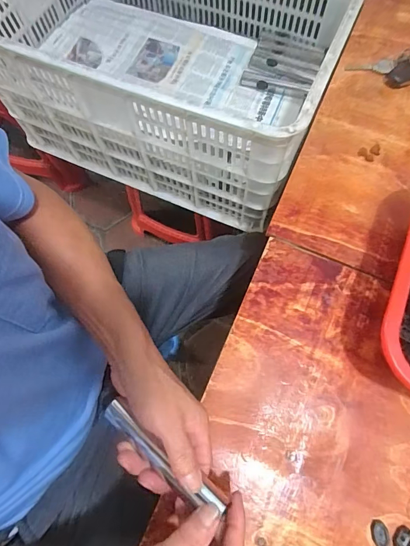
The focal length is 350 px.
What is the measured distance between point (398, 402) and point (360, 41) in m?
0.539

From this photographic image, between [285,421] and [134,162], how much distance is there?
495 millimetres

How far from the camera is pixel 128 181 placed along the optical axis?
72.3 cm

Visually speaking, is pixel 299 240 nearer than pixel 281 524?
No

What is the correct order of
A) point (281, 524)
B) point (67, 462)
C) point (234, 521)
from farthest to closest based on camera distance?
point (67, 462) → point (281, 524) → point (234, 521)

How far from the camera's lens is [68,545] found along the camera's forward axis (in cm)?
46.4

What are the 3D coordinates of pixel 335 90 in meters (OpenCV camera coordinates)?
(0.200, -0.281, 0.508)

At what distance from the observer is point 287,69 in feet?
2.155

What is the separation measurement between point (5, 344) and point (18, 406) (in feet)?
0.181

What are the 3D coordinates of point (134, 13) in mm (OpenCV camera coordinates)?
(-152, -560, 702)

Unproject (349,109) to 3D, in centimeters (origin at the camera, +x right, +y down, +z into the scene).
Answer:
(21.8, -24.8, 50.3)

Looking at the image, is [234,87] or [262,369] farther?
[234,87]

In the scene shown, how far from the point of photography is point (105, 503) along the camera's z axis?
1.554 feet

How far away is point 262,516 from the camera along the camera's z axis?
373 mm

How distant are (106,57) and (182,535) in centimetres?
76.7

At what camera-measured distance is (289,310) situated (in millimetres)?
431

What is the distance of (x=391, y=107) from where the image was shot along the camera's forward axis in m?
0.502

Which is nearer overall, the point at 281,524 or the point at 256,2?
the point at 281,524

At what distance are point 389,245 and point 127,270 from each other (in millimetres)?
400

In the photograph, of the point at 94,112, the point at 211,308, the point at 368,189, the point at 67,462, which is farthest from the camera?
the point at 211,308

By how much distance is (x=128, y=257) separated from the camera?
0.616 m

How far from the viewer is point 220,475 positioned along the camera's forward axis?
15.03 inches

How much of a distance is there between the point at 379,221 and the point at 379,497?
12.16 inches
